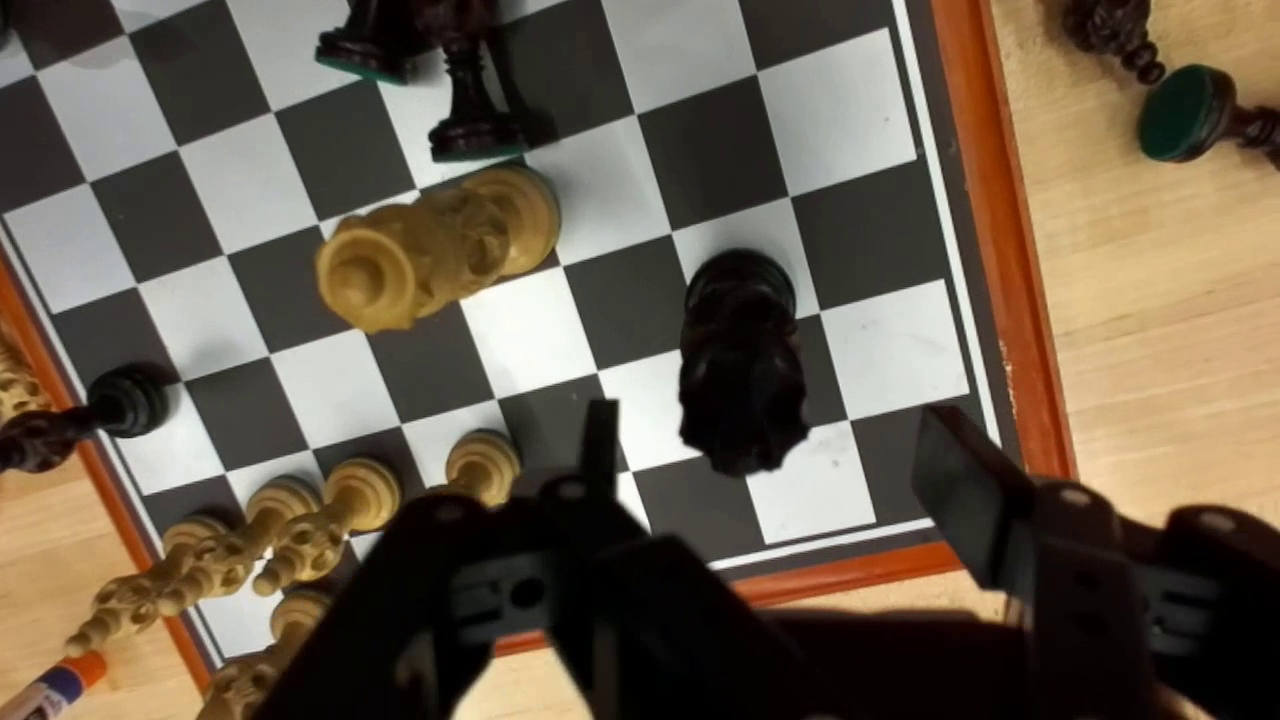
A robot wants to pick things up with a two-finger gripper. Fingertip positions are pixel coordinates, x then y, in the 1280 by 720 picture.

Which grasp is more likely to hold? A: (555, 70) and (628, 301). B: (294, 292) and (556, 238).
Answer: B

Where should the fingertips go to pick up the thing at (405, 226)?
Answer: [[385, 159], [460, 346]]

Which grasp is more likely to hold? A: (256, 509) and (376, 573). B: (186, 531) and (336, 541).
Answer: A

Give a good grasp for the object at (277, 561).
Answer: [[276, 488], [368, 577]]

